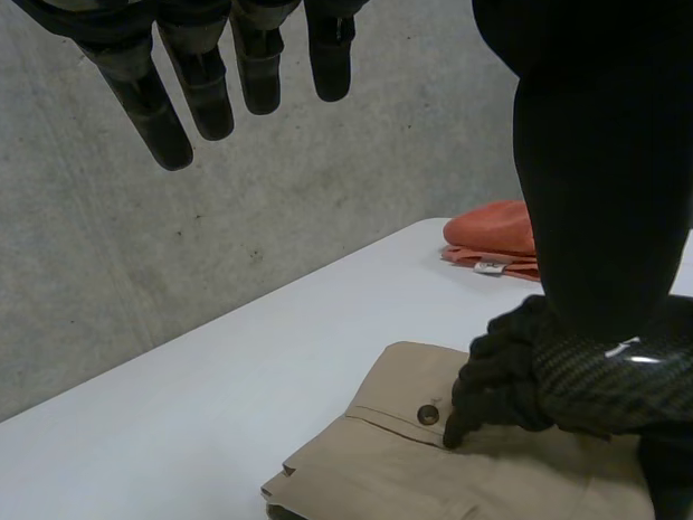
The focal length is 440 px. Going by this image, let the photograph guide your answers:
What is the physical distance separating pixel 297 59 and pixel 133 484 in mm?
679

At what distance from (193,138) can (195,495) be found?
1.662 feet

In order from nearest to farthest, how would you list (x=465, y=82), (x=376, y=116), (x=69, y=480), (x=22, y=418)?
1. (x=69, y=480)
2. (x=22, y=418)
3. (x=376, y=116)
4. (x=465, y=82)

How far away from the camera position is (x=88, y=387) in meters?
0.593

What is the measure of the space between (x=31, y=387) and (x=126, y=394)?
142mm

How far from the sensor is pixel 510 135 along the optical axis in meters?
1.206

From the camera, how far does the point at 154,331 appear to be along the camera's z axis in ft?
2.191

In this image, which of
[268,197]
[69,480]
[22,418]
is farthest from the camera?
[268,197]

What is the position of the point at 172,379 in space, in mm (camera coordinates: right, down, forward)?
(-223, 153, 557)

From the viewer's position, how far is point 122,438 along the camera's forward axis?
1.505ft

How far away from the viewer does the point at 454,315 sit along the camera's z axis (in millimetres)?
549

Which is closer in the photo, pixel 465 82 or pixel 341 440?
pixel 341 440

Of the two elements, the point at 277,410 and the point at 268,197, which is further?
the point at 268,197

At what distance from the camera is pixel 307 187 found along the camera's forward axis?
2.671 feet

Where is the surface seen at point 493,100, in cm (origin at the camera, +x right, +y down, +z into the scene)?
(38.0, -41.4, 113.7)

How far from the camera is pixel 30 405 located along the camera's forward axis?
57.5 centimetres

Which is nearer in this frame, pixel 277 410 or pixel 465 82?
pixel 277 410

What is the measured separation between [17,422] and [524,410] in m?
0.609

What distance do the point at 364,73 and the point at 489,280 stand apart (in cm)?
49.3

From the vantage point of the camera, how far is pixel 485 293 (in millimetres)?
589

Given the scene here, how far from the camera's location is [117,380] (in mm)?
590

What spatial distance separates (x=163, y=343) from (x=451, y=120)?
0.794 metres

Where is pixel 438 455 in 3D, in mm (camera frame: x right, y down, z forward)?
(66, 140, 311)
